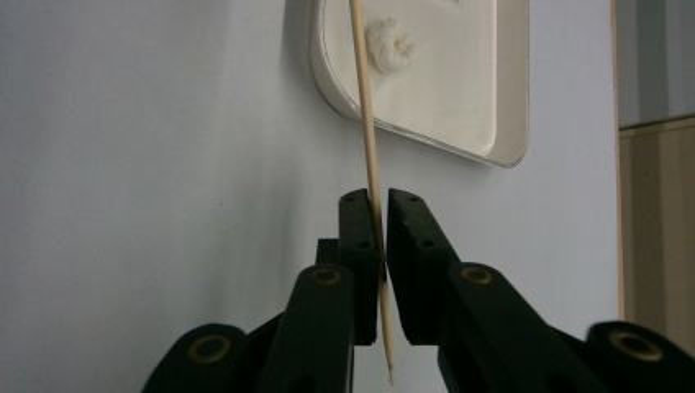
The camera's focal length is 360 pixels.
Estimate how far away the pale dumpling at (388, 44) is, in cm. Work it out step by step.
Actual span: about 2.4 cm
Opposite edges: (377, 20), (401, 69)
Span in the image = sqrt((401 - 377)^2 + (69 - 20)^2) = 55 px
Distance = focal length * actual span / span in the image = 360 * 2.4 / 55 = 15.7 cm
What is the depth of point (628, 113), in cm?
116.5
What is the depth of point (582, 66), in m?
0.329
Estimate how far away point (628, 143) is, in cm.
117.8
